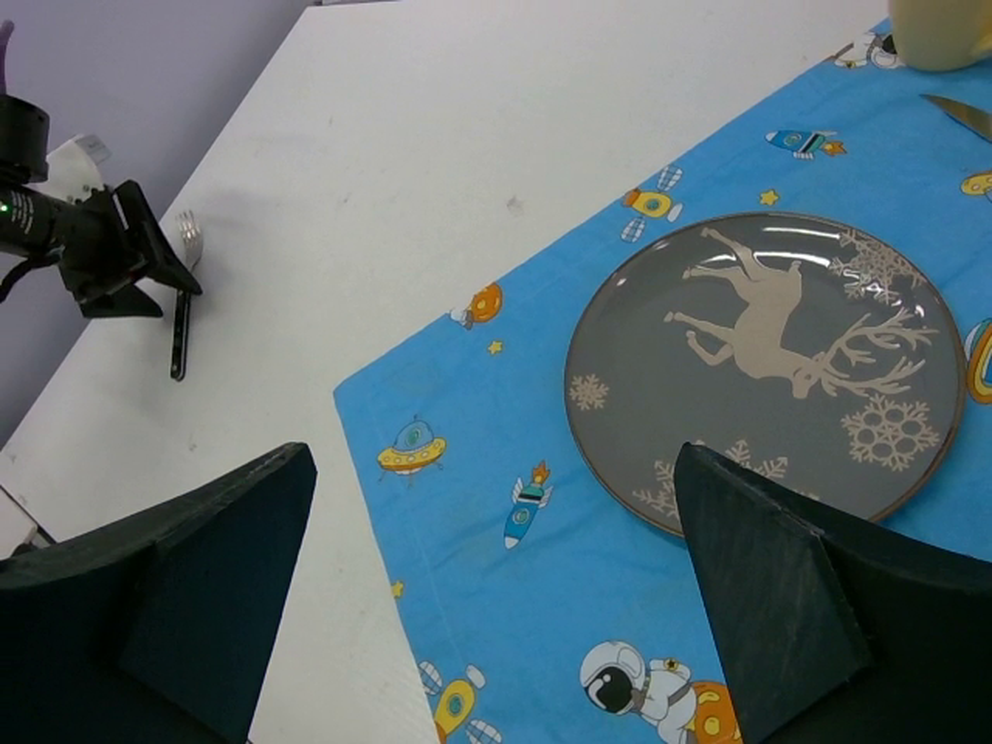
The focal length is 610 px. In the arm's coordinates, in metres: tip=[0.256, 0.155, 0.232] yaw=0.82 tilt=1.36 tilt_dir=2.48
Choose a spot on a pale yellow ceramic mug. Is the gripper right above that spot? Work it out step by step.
Pale yellow ceramic mug: pixel (941, 34)
Spot straight below the gripper: (662, 588)
Offset right in the image ≈ 0.218 m
Offset up in the image ≈ 0.309 m
Image right, in the arm's axes = (cos(yaw), sin(yaw)) = (cos(0.82), sin(0.82)) = (0.682, 0.731)
Image up, in the arm's axes = (-sin(yaw), cos(yaw)) = (-0.731, 0.682)
Move = offset right × image right + offset up × image up = 0.218 × (0.682, 0.731) + 0.309 × (-0.731, 0.682) = (-0.077, 0.370) m
Goal = tip + move = (0.256, 0.155) + (-0.077, 0.370) = (0.179, 0.525) m
Length of the move = √((-0.077)² + 0.370²) = 0.378 m
Lined up (within 0.02 m)? 0.378 ≥ 0.02, so no
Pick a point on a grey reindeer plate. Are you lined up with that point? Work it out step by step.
Grey reindeer plate: pixel (772, 340)
Spot straight below the gripper: (662, 588)
Offset right in the image ≈ 0.084 m
Offset up in the image ≈ 0.134 m
Image right, in the arm's axes = (cos(yaw), sin(yaw)) = (cos(0.82), sin(0.82)) = (0.682, 0.731)
Image up, in the arm's axes = (-sin(yaw), cos(yaw)) = (-0.731, 0.682)
Move = offset right × image right + offset up × image up = 0.084 × (0.682, 0.731) + 0.134 × (-0.731, 0.682) = (-0.041, 0.153) m
Goal = tip + move = (0.256, 0.155) + (-0.041, 0.153) = (0.215, 0.308) m
Length of the move = √((-0.041)² + 0.153²) = 0.158 m
Lined up (within 0.02 m)? 0.158 ≥ 0.02, so no
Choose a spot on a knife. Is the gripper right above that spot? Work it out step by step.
Knife: pixel (966, 115)
Spot straight below the gripper: (662, 588)
Offset right in the image ≈ 0.224 m
Offset up in the image ≈ 0.266 m
Image right, in the arm's axes = (cos(yaw), sin(yaw)) = (cos(0.82), sin(0.82)) = (0.682, 0.731)
Image up, in the arm's axes = (-sin(yaw), cos(yaw)) = (-0.731, 0.682)
Move = offset right × image right + offset up × image up = 0.224 × (0.682, 0.731) + 0.266 × (-0.731, 0.682) = (-0.042, 0.345) m
Goal = tip + move = (0.256, 0.155) + (-0.042, 0.345) = (0.214, 0.500) m
Length of the move = √((-0.042)² + 0.345²) = 0.348 m
Lined up (within 0.02 m)? 0.348 ≥ 0.02, so no
